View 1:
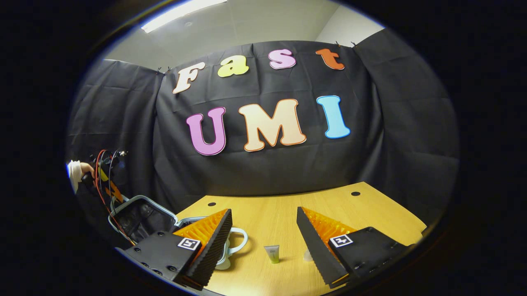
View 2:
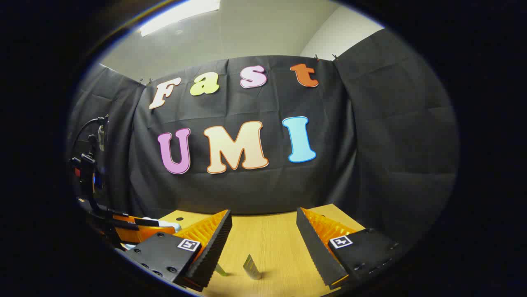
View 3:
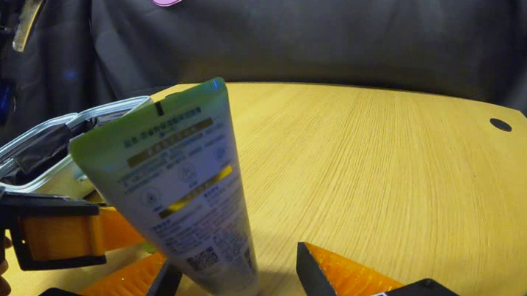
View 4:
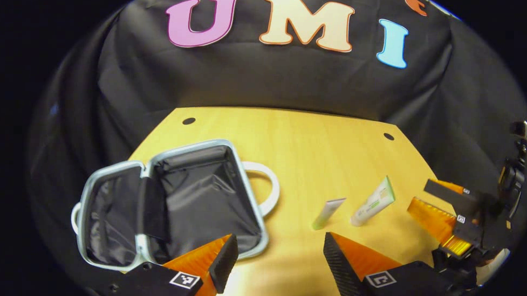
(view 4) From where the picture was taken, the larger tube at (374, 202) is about 10.2 inches away.
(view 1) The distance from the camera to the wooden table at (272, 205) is 26.3 inches.
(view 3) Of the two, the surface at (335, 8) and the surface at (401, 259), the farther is the surface at (335, 8).
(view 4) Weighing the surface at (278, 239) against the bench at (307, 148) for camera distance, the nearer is the surface at (278, 239).
